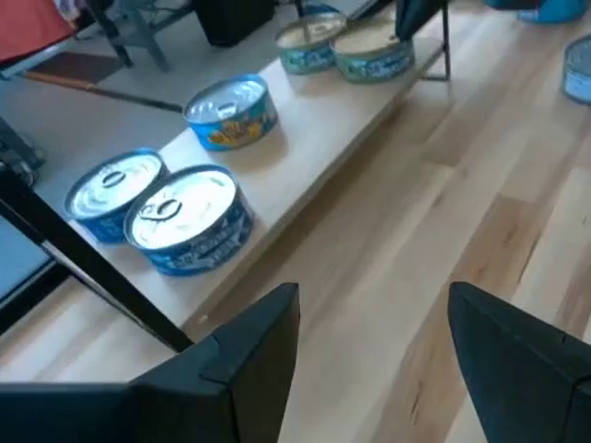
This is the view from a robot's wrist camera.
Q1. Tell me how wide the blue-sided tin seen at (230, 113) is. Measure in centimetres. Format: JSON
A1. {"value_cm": 8}

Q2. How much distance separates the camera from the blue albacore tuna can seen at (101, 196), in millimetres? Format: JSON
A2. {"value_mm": 328}

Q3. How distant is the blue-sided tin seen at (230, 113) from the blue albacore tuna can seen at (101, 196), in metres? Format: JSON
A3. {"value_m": 0.13}

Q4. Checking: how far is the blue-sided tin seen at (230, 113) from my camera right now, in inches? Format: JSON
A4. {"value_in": 15}

